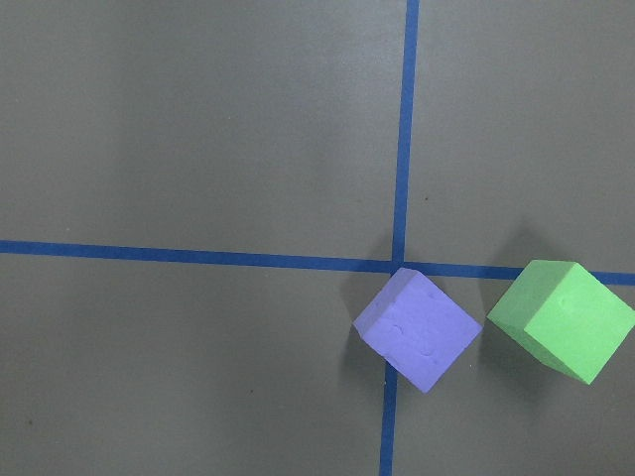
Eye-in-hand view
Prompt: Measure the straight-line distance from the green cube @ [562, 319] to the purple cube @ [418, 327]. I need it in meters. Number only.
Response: 0.099

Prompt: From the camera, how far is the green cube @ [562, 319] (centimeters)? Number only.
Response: 31.1

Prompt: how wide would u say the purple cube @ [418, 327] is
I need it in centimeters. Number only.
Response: 7.3

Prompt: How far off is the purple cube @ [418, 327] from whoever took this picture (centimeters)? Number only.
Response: 30.9

